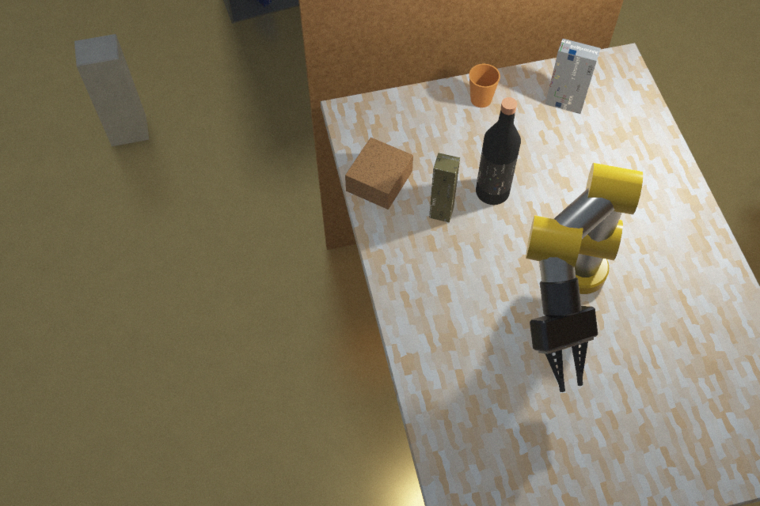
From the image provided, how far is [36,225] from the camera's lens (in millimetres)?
2988

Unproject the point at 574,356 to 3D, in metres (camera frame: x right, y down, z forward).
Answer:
(0.361, 0.192, 1.644)

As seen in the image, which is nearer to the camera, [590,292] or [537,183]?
[590,292]

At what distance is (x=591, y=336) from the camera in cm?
163.5

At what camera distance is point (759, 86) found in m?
3.282

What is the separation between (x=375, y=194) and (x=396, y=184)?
0.164 ft

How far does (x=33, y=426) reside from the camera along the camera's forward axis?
8.642 feet

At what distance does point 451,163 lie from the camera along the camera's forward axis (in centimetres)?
177.8

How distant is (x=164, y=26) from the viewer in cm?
344.5

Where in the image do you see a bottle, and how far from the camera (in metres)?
[499,156], 1.796 metres

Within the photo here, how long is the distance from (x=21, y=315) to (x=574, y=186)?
182.2 centimetres

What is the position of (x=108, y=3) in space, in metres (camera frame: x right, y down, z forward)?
(-1.076, -0.991, 3.508)

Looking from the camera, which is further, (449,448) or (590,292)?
(590,292)

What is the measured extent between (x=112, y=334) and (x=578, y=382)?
166.4 cm

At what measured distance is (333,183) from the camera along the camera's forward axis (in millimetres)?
2617

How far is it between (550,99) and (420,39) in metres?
0.359

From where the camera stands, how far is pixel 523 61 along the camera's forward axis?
2340 mm

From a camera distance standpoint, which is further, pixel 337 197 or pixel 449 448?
pixel 337 197
